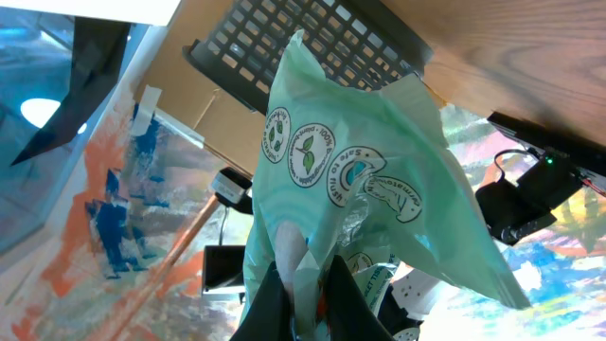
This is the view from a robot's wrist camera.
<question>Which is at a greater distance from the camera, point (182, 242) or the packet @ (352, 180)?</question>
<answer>point (182, 242)</answer>
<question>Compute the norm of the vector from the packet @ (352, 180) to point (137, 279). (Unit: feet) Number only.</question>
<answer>4.9</answer>
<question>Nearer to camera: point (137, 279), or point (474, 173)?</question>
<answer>point (474, 173)</answer>
